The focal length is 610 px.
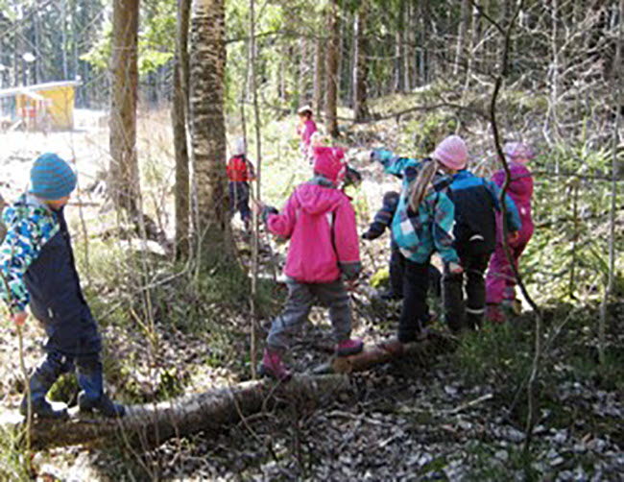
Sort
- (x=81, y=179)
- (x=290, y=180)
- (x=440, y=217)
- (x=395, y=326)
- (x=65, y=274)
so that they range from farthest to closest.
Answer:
1. (x=81, y=179)
2. (x=290, y=180)
3. (x=395, y=326)
4. (x=440, y=217)
5. (x=65, y=274)

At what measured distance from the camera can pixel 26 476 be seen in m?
3.53

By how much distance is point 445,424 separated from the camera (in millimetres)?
4059

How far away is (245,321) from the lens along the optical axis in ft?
19.6

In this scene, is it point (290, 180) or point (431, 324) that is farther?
point (290, 180)

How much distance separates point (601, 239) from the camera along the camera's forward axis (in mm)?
5836

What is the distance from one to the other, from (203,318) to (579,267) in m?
3.70

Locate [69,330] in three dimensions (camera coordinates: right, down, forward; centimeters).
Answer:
(-152, 56, 379)

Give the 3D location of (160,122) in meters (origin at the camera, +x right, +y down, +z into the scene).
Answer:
(-1.55, -1.22, 6.23)

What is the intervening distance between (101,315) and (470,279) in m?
3.36

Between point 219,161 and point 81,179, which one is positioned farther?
point 81,179

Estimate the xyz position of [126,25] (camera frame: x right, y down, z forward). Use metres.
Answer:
(-2.84, -3.29, 9.27)

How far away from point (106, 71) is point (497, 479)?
7.20 meters

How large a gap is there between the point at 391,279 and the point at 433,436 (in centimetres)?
262

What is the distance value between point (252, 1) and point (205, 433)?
2970mm

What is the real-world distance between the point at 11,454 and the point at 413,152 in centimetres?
1063

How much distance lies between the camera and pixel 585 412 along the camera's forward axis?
4062 mm

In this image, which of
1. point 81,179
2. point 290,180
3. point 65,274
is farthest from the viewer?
point 81,179

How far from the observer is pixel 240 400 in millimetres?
4402

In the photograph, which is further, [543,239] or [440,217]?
[543,239]

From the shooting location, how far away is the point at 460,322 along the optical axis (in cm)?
538

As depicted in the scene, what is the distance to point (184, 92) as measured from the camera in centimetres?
671

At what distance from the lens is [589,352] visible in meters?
4.86
